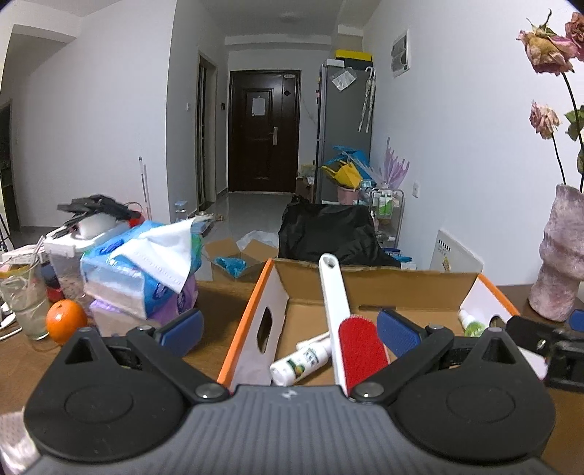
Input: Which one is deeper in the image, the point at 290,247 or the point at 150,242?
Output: The point at 290,247.
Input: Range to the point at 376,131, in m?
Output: 2.44 m.
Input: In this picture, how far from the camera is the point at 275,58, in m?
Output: 3.69 m.
